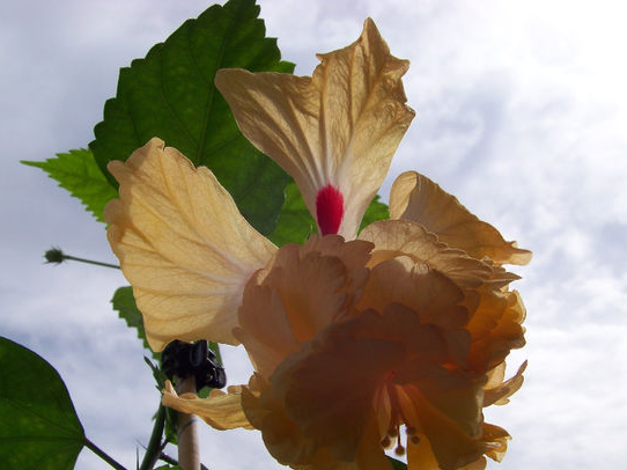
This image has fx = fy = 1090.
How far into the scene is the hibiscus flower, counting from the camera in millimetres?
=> about 337 mm
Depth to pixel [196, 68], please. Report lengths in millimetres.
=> about 442 mm
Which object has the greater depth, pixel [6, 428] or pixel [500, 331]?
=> pixel [6, 428]
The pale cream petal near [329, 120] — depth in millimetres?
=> about 384 mm
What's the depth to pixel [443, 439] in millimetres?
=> about 355 mm
